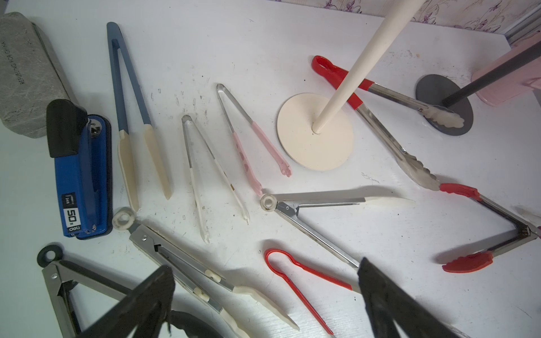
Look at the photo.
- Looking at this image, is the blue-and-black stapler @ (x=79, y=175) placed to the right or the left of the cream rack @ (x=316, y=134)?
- Left
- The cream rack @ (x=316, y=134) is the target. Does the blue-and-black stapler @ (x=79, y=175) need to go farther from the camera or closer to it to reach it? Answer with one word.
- Farther
